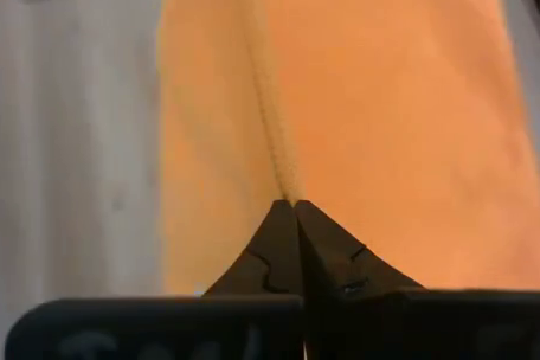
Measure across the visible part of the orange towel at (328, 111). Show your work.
Actual span ~ 23.5 cm
Edge pixels: (163, 113), (524, 110)
Apparent span = sqrt((524 - 163)**2 + (113 - 110)**2) = 361 px
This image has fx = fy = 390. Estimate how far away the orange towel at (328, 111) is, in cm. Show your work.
Depth = focal length * actual span / apparent span = 390 * 23.5 / 361 = 25.4 cm
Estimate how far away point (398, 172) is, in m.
0.23
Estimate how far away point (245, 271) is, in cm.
6.5
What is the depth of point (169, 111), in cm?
24.8
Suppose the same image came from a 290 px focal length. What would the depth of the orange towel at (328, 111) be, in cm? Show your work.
Depth = focal length * actual span / apparent span = 290 * 23.5 / 361 = 18.9 cm
